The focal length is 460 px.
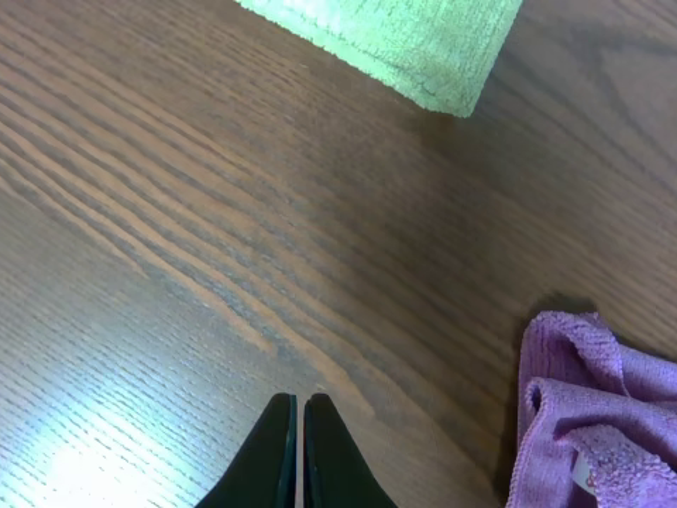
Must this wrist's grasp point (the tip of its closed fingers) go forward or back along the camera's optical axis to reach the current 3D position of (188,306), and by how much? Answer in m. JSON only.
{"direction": "forward", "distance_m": 0.133}

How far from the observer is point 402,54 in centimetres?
24.2

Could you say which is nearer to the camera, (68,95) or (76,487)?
(76,487)

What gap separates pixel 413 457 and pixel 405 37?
216mm

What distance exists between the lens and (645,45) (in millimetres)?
295

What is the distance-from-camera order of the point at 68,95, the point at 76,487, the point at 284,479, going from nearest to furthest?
1. the point at 284,479
2. the point at 76,487
3. the point at 68,95

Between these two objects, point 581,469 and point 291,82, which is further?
point 291,82

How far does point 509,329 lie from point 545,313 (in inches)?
0.76

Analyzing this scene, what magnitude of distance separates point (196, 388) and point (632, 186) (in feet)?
0.88

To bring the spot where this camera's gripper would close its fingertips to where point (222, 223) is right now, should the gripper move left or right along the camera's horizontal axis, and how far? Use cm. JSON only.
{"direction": "left", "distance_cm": 5.2}

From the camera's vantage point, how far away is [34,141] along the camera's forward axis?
0.23m

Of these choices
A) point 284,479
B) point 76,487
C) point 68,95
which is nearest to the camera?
point 284,479

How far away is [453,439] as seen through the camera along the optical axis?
24.1 centimetres

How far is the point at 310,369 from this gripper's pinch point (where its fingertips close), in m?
0.14

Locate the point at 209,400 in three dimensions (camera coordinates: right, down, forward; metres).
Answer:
(-0.065, 0.073, 0.223)

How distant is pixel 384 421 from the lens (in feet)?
0.78

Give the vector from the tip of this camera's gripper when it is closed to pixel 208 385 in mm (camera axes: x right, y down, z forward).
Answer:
(-56, 32, 129)

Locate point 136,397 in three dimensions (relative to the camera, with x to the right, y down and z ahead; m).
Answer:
(-0.100, 0.071, 0.218)

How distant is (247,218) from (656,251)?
0.762 ft

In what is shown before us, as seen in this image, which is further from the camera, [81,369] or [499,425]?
[499,425]

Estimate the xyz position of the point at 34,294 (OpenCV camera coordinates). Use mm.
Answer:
(-153, 20, 216)

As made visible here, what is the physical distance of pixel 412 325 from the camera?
0.25 metres

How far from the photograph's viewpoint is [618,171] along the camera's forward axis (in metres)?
0.28

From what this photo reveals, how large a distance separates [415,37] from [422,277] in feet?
0.41

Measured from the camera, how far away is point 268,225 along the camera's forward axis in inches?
9.46

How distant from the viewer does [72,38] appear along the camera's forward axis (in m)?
0.24

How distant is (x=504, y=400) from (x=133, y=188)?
0.736ft
